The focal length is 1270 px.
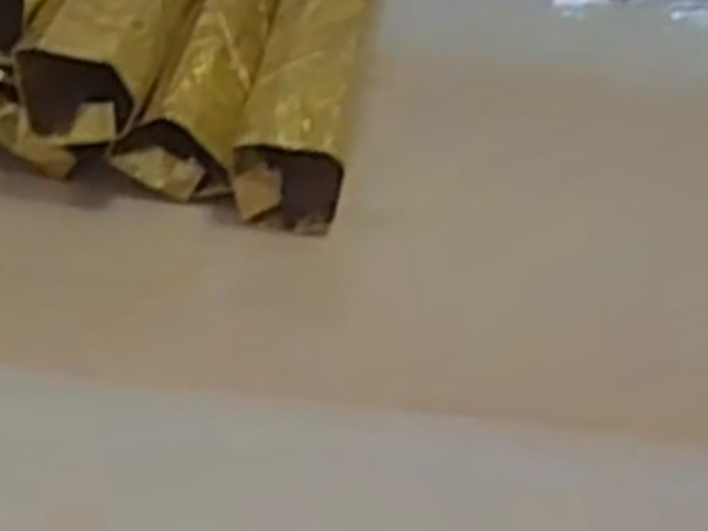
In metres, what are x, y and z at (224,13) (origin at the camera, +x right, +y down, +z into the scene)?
(-0.039, -0.075, 0.378)

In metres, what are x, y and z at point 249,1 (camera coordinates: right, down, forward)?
(-0.032, -0.081, 0.390)

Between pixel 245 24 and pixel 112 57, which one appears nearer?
pixel 112 57

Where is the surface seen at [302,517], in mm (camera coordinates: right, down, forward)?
(-12, 57, 288)

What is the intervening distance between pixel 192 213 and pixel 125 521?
9.8 cm

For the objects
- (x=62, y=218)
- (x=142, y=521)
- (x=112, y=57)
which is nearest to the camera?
(x=142, y=521)

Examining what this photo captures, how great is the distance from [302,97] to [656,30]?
160mm

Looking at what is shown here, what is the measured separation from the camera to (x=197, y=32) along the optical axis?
363 millimetres

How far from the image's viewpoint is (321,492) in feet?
0.957

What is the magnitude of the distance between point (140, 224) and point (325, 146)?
58 mm

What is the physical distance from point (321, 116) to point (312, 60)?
0.095 ft

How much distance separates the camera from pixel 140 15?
335mm

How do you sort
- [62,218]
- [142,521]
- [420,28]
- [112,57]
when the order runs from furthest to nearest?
[420,28]
[62,218]
[112,57]
[142,521]

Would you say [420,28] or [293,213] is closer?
[293,213]

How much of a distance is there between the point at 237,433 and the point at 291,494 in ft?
0.064

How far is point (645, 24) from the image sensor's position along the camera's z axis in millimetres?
443

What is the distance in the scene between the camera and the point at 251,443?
0.967 feet

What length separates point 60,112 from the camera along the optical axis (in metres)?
0.332

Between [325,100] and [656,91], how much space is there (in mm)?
136

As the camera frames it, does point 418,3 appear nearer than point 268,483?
No

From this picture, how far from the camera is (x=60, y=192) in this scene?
13.93 inches

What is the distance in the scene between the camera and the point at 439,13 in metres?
0.439

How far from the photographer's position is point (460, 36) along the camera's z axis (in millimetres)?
433
